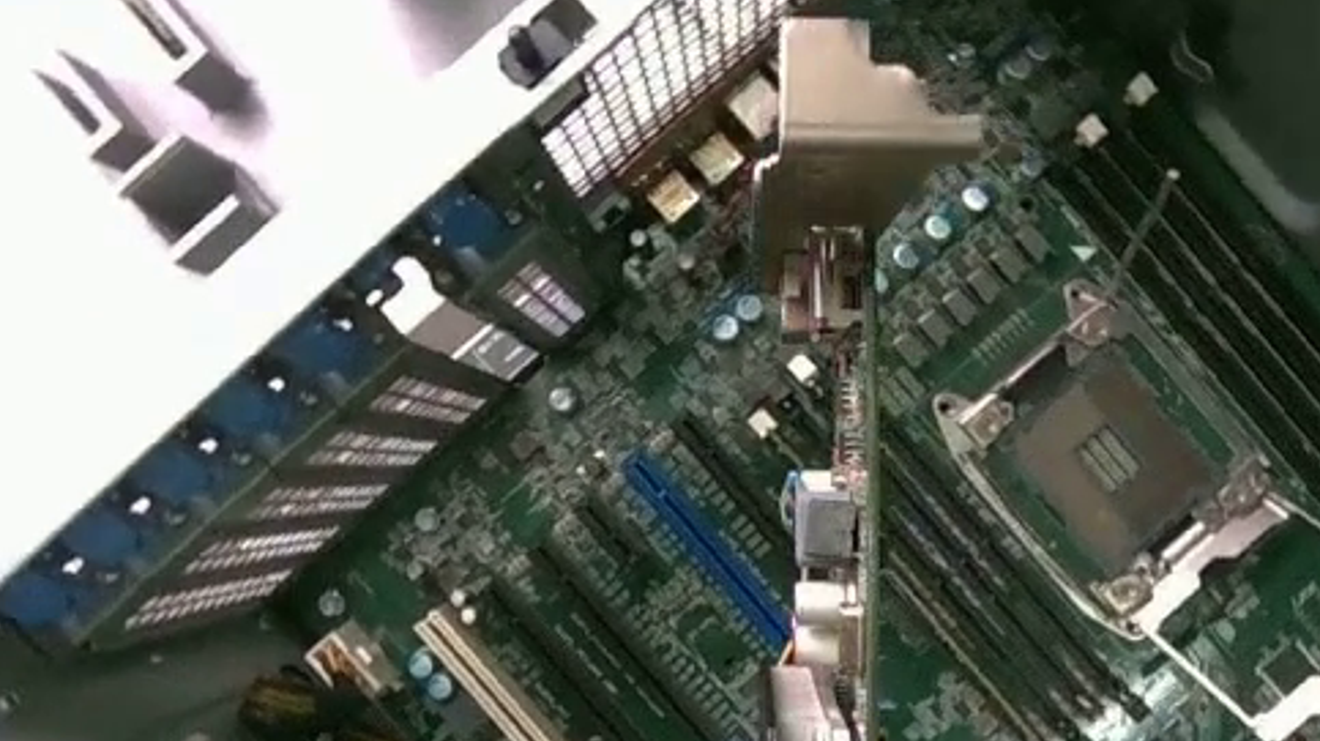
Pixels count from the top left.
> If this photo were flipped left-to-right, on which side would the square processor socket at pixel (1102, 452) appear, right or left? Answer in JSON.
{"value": "left"}
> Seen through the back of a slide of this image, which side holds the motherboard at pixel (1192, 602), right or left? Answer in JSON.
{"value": "left"}
